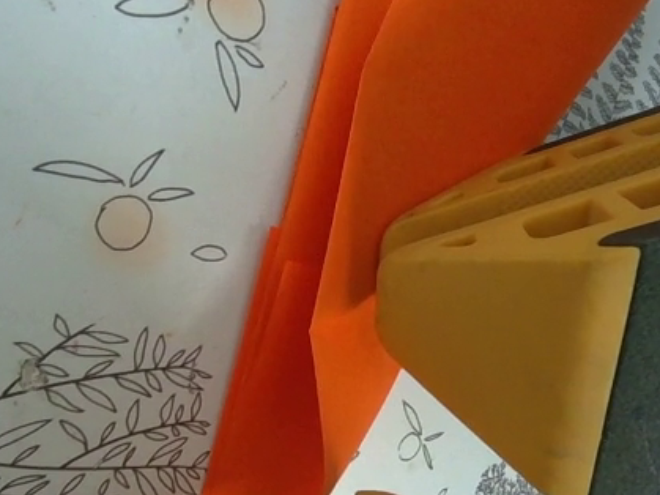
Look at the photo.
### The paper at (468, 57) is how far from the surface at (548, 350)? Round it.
0.06 metres

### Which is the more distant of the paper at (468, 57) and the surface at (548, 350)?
The paper at (468, 57)

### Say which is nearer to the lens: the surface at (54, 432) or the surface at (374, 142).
The surface at (54, 432)

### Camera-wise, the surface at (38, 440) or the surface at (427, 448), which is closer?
The surface at (38, 440)

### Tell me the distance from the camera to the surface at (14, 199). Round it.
0.08 metres

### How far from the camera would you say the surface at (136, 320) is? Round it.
0.09 metres

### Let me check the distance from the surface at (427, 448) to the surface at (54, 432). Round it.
0.08 metres

